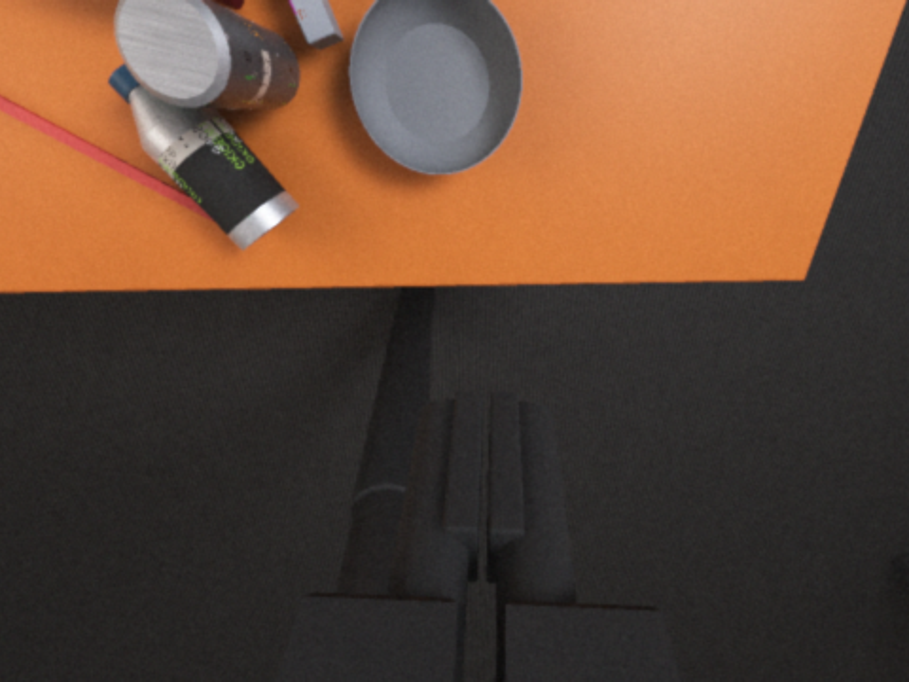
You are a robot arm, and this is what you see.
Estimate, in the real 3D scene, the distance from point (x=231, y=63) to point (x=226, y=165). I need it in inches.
4.2
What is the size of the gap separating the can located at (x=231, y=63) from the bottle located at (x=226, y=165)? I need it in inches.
0.6
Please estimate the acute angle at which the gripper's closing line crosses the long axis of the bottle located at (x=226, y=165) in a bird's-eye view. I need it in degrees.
55
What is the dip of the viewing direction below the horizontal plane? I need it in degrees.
63
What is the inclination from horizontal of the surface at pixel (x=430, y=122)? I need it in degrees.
0
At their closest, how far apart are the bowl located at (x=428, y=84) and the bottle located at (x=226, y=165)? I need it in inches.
3.3
